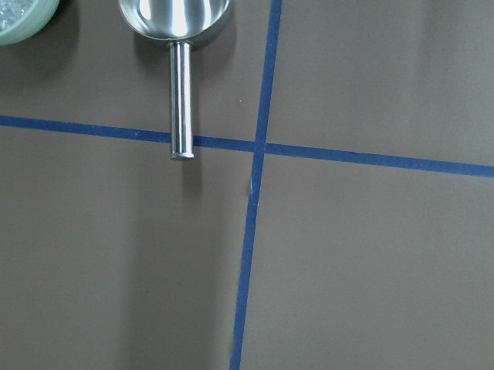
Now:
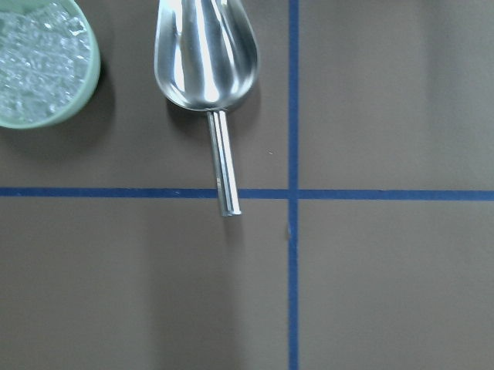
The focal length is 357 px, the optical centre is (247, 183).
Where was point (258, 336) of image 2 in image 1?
[207, 294]
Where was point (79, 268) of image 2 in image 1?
[27, 204]
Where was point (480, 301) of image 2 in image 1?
[448, 282]
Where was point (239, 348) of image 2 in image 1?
[187, 304]
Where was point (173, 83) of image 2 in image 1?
[137, 9]
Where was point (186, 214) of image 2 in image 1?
[143, 158]
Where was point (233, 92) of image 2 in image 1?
[202, 25]
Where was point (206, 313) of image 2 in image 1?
[155, 264]
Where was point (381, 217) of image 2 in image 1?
[352, 182]
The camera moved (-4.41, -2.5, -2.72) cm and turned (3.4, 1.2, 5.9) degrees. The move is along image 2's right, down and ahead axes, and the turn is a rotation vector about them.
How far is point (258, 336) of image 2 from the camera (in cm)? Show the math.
Same point in image 1: (207, 294)
Lens distortion: small
Corrected for the turn = (207, 294) rotated by (-3.4, -1.2, -5.9) degrees = (212, 322)
Parallax in x = 212 - 258 = -46 px
Pixels from centre = 212 - 247 = -35 px
Depth = (focal length * move right - pixels from centre * move ahead) / parallax = (357 * (-4.41) - (-35) * (-2.72)) / (-46) = (-1574.37 - 95.2) / (-46) = -1669.57 / (-46) = 36.3 cm
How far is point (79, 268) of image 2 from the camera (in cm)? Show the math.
Same point in image 1: (27, 204)
Lens distortion: small
Corrected for the turn = (27, 204) rotated by (-3.4, -1.2, -5.9) degrees = (19, 249)
Parallax in x = 19 - 79 = -60 px
Pixels from centre = 19 - 247 = -228 px
Depth = (focal length * move right - pixels from centre * move ahead) / parallax = (357 * (-4.41) - (-228) * (-2.72)) / (-60) = (-1574.37 - 620.16) / (-60) = -2194.53 / (-60) = 36.6 cm
